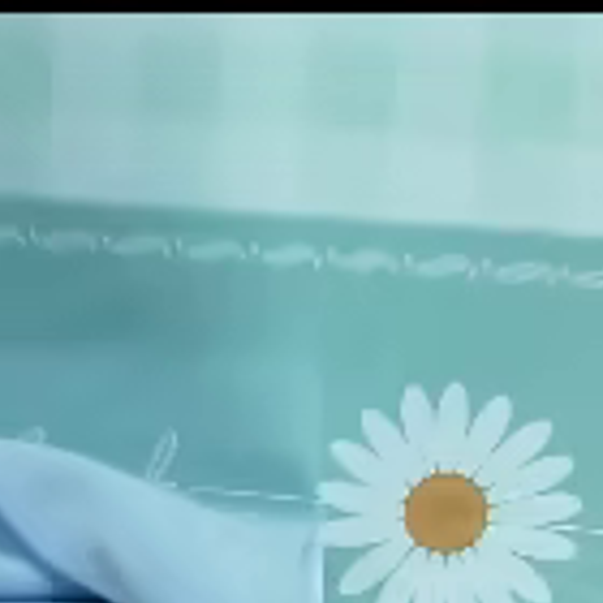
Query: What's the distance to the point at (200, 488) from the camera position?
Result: About 18.7 inches.
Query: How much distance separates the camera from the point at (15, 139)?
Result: Maybe 19.2 inches.
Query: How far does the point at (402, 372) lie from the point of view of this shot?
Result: Estimated at 18.9 inches.
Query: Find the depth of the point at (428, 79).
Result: Its depth is about 19.5 inches.
